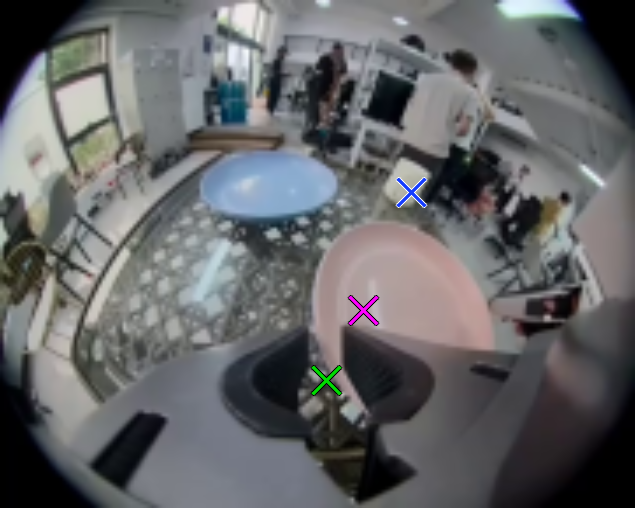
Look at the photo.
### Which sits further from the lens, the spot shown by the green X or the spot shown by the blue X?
spot shown by the blue X

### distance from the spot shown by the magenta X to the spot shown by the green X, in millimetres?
82

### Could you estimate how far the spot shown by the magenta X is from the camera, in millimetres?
137

